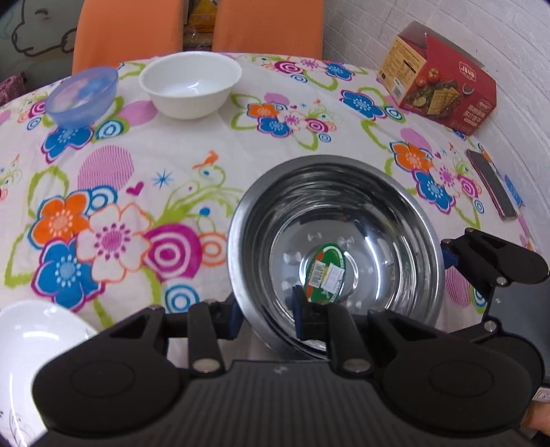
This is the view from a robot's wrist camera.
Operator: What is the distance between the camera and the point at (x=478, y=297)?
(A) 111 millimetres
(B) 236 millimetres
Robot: (B) 236 millimetres
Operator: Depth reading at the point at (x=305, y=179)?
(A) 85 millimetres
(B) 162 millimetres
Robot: (B) 162 millimetres
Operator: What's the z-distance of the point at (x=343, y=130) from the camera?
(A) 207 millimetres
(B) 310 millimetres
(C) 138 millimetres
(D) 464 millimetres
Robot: (B) 310 millimetres
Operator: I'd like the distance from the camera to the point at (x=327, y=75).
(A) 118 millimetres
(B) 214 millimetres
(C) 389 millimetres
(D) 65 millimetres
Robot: (C) 389 millimetres
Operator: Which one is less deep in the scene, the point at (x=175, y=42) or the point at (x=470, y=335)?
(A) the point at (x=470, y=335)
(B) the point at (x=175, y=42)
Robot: (A) the point at (x=470, y=335)
